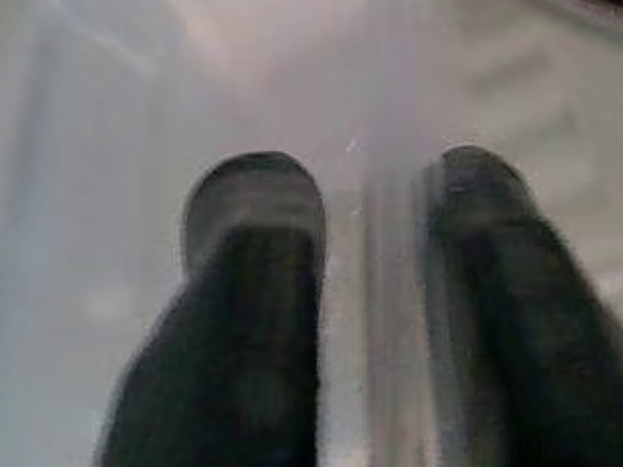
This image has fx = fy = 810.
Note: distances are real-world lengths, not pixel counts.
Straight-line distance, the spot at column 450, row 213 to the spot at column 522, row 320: 2.1 cm.
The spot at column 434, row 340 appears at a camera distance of 8.6 cm.
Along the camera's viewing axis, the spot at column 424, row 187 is 10.0 cm out.
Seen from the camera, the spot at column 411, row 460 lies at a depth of 8.6 cm.
